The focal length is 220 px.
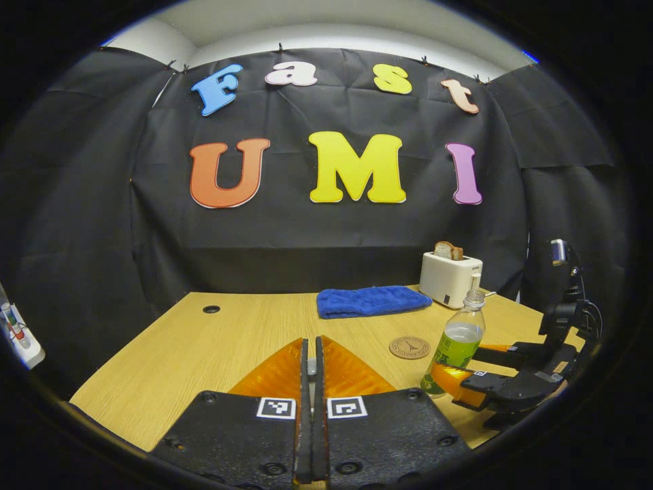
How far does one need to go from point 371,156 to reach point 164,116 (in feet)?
2.950

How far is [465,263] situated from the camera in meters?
0.498

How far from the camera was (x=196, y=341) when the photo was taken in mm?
370

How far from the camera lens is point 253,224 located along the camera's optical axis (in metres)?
0.673

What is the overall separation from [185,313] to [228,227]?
34.2 cm

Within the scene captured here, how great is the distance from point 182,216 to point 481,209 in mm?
1109

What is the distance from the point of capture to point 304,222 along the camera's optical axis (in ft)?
2.262

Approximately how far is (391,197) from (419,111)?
1.602 feet

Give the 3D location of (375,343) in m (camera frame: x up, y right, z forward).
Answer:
(-0.233, 0.107, 0.408)

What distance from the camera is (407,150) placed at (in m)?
0.714

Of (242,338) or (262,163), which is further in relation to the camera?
(262,163)

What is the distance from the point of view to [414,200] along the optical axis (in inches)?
28.15

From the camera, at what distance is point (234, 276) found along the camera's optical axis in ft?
2.229

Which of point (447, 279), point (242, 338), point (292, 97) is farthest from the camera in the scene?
point (292, 97)

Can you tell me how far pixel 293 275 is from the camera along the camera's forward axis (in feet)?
2.288

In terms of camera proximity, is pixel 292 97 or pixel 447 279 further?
pixel 292 97

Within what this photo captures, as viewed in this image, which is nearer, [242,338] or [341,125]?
[242,338]

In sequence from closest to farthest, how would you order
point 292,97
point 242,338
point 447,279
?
1. point 242,338
2. point 447,279
3. point 292,97

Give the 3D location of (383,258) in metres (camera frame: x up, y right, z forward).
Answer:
(-0.053, 0.196, 0.718)

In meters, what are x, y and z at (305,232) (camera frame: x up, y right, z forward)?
(0.046, -0.068, 0.689)

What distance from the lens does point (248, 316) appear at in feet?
1.725

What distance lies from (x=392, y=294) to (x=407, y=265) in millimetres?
177

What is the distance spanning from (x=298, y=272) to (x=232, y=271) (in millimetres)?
225
